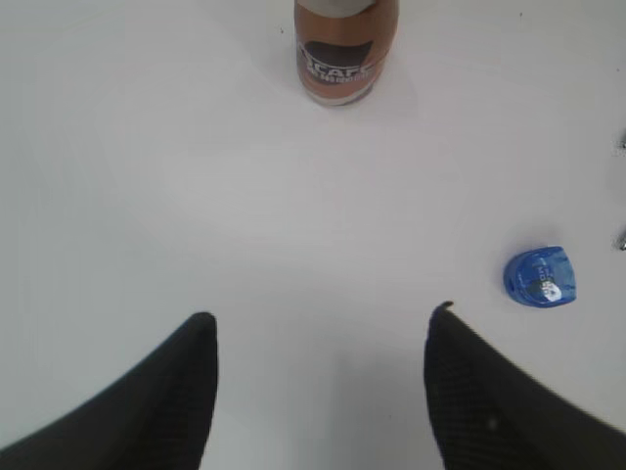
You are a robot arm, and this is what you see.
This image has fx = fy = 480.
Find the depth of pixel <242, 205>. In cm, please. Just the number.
33

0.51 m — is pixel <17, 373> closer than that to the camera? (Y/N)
Y

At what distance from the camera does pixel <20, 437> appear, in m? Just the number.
0.31

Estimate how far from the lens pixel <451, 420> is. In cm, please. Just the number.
10

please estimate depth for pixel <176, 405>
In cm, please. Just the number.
9

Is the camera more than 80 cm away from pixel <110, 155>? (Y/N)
N

